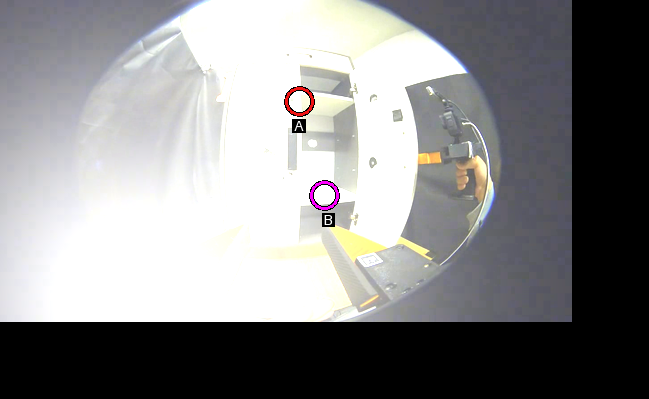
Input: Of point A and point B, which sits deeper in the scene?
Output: point B
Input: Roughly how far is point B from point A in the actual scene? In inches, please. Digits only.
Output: 17.0
